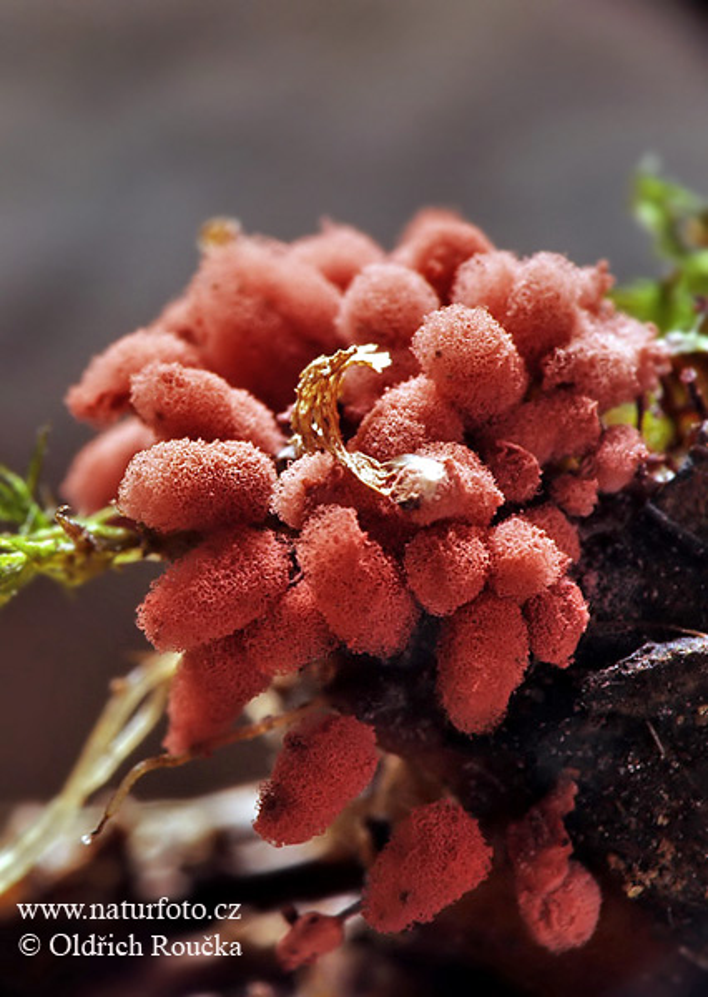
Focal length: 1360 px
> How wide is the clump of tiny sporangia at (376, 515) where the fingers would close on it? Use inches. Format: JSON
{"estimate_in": 0.3}
